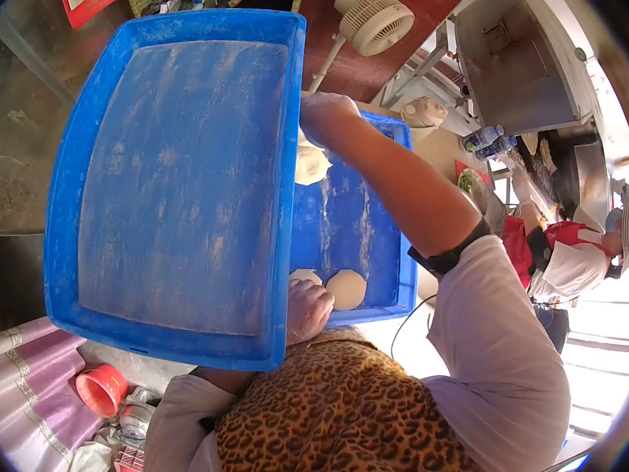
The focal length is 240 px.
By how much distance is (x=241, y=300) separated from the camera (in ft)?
0.883

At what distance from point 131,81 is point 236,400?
1.707 feet

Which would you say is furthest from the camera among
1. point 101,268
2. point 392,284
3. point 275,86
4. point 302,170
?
point 392,284

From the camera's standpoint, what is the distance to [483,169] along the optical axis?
2.759 feet

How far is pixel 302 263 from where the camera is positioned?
1.654 ft

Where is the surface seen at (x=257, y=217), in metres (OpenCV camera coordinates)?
(-0.067, -0.021, 0.277)

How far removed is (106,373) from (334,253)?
4.719ft

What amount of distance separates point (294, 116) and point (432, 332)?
0.320m

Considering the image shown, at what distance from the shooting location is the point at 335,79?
1.195 metres

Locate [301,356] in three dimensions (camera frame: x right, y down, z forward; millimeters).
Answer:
(-17, 188, 344)

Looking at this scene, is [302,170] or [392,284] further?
[392,284]

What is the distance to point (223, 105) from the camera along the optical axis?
10.84 inches

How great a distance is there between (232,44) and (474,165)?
973 millimetres

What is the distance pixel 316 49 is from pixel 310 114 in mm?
1087

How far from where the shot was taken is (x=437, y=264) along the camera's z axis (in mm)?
269

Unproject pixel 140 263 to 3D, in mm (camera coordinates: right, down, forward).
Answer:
(-213, 36, 239)

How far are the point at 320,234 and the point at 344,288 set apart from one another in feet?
0.421

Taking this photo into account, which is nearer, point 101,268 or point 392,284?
point 101,268

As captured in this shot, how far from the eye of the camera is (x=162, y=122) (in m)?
0.251

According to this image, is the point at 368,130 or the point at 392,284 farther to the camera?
the point at 392,284

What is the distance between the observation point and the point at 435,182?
252mm

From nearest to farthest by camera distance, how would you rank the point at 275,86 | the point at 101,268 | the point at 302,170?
1. the point at 101,268
2. the point at 275,86
3. the point at 302,170

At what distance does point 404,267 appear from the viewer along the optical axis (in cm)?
54.1
